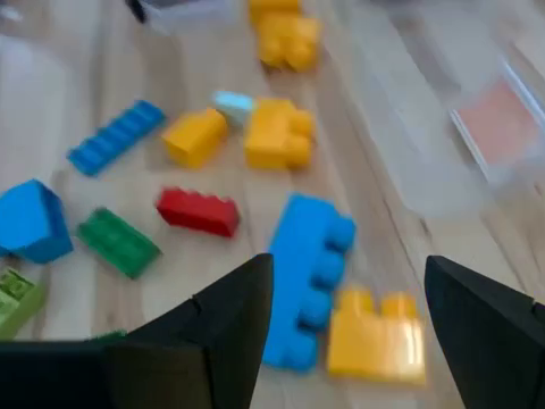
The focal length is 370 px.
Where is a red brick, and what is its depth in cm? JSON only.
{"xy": [196, 213], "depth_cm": 29.6}
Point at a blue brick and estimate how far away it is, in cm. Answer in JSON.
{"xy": [307, 278], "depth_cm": 27.0}
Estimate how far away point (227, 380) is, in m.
0.068
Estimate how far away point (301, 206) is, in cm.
29.9
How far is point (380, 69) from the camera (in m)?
0.424
